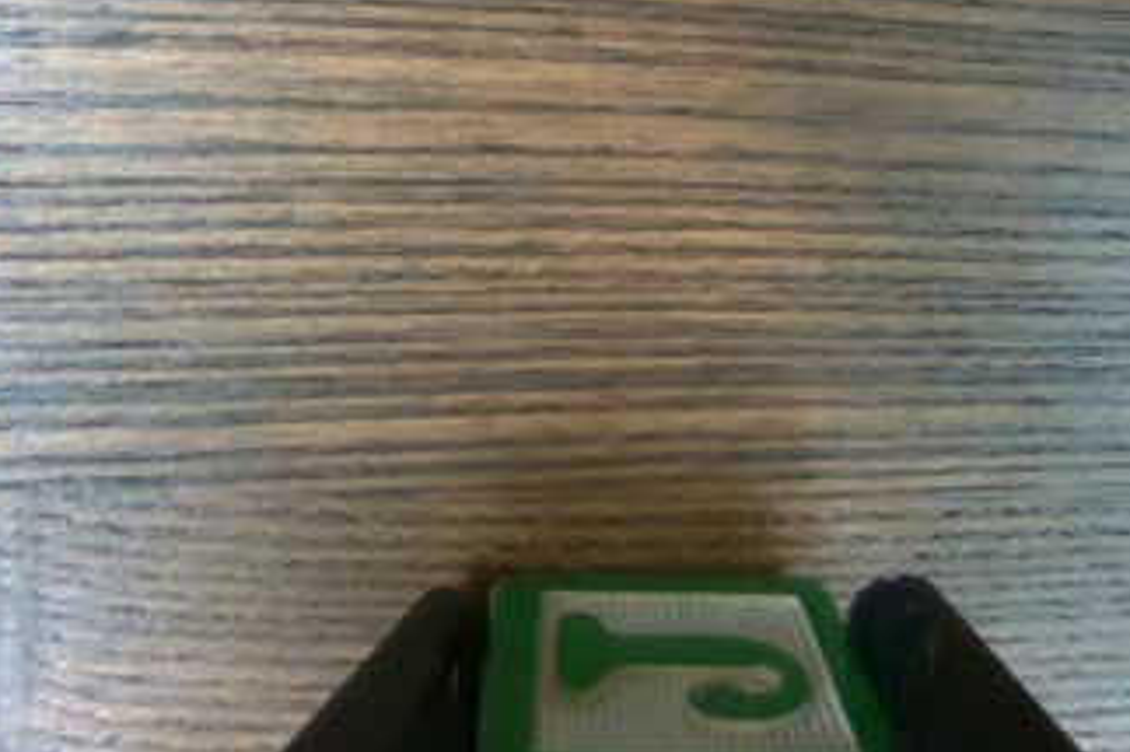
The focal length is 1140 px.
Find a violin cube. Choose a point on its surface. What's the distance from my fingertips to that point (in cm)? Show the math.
Where the fingertips would meet: pixel (673, 646), depth: about 9.5 cm
Violin cube: pixel (687, 750), depth: about 7.8 cm
Forward = object depth - fingertip depth = 7.8 - 9.5 = -1.7 cm
Right of the fingertips: about 0.1 cm
Down from the fingertips: about 0.1 cm
Straight-line distance = sqrt(forward^2 + right^2 + down^2) = sqrt((-1.7)^2 + 0.1^2 + 0.1^2) = 1.7 cm
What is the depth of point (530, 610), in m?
0.094
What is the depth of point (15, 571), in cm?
9.4
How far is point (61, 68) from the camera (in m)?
0.087
